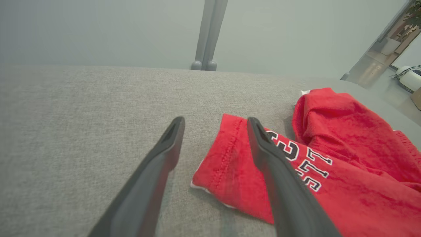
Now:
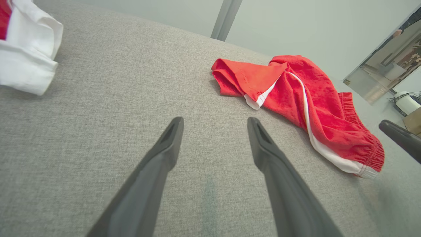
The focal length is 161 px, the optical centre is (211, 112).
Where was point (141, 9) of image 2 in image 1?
[104, 41]
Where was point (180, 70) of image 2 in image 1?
hidden
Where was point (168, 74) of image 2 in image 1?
hidden
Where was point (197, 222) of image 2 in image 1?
out of view
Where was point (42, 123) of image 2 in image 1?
out of view
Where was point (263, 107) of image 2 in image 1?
hidden
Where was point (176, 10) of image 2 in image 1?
[147, 34]
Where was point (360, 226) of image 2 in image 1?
out of view
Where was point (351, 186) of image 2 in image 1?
out of view
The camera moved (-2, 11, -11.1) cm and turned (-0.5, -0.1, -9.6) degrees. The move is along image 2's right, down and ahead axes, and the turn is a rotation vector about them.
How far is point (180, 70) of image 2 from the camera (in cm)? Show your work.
Match in image 1: hidden, so can't triangulate
Estimated depth ≈ 22.8 cm
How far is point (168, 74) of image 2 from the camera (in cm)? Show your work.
Match in image 1: hidden, so can't triangulate
Estimated depth ≈ 21.2 cm
